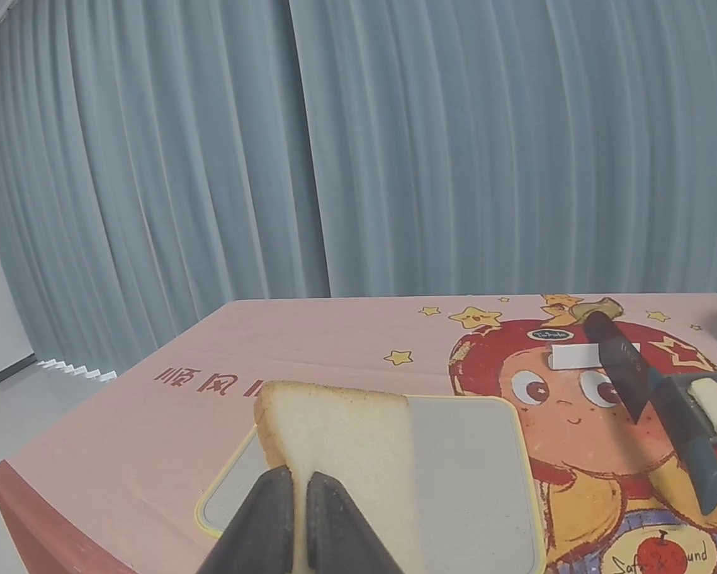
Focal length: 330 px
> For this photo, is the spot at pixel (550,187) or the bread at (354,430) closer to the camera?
bread at (354,430)
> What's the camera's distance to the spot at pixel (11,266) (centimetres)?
180.3
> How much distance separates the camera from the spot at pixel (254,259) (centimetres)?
125.5
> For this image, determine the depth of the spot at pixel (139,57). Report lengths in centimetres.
105.1
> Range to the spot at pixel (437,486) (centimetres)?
22.7
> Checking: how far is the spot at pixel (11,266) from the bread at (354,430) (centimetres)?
334.9
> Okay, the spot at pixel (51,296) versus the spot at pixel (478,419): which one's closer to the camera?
spot at pixel (478,419)
